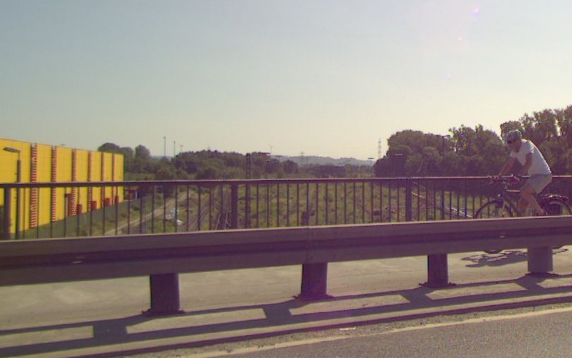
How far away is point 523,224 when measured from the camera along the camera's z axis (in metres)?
6.96

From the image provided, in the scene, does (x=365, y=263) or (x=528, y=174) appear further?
(x=528, y=174)

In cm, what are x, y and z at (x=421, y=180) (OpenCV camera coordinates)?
(196, 2, 989)

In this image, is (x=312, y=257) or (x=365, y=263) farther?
(x=365, y=263)

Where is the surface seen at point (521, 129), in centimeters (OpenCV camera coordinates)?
(331, -67, 935)

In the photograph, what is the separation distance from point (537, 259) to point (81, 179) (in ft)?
17.1

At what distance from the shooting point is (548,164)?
937 cm

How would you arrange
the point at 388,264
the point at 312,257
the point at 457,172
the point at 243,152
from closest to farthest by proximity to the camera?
1. the point at 312,257
2. the point at 388,264
3. the point at 457,172
4. the point at 243,152

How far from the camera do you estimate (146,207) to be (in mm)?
8704

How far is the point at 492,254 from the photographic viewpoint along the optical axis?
27.9 feet

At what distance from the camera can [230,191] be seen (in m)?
9.07

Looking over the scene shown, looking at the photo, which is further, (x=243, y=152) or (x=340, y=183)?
(x=243, y=152)

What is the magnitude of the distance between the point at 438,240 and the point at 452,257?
2.08 m

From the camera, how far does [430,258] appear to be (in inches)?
271

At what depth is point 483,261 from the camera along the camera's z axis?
793 centimetres

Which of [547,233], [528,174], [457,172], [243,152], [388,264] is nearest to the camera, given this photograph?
[547,233]

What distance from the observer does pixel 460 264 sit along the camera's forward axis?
787cm

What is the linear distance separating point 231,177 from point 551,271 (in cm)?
408

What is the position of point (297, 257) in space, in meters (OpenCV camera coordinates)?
(0.12, 0.65, 6.14)

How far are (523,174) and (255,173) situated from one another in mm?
3623

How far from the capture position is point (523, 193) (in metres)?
9.65

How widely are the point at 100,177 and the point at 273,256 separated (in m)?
3.22

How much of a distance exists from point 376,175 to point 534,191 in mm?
2252
